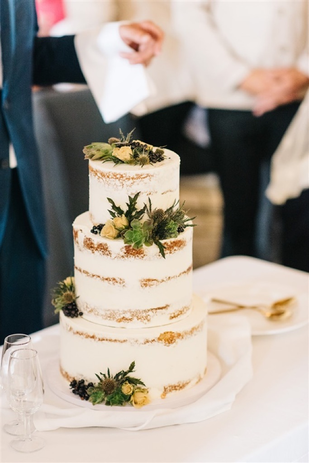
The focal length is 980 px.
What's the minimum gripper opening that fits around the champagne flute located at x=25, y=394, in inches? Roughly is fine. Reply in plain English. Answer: The span of the champagne flute located at x=25, y=394 from edge to edge is 2 inches.
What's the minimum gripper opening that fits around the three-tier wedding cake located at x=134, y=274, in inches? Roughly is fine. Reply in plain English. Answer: The span of the three-tier wedding cake located at x=134, y=274 from edge to edge is 9 inches.
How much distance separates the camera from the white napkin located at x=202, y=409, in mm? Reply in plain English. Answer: The white napkin located at x=202, y=409 appears at a camera distance of 1644 millimeters.
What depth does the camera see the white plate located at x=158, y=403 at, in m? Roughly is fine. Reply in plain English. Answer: Relative to the camera, the white plate located at x=158, y=403 sits at a depth of 1.69 meters.
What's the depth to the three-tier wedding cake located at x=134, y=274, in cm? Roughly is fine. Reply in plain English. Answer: In this image, the depth of the three-tier wedding cake located at x=134, y=274 is roughly 165 centimeters.
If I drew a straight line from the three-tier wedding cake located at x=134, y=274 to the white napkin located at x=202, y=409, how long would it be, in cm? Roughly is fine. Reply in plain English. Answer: Measured in 3D, the distance from the three-tier wedding cake located at x=134, y=274 to the white napkin located at x=202, y=409 is 25 centimeters.
